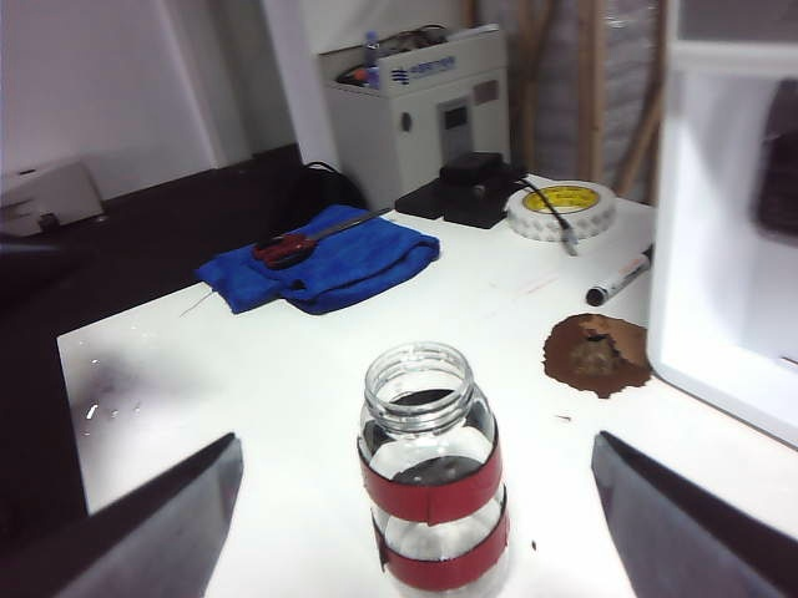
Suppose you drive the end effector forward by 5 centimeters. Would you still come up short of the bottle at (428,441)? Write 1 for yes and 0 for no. 1
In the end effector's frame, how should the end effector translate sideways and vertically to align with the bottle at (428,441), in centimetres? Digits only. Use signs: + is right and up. [1.6, -8.5]
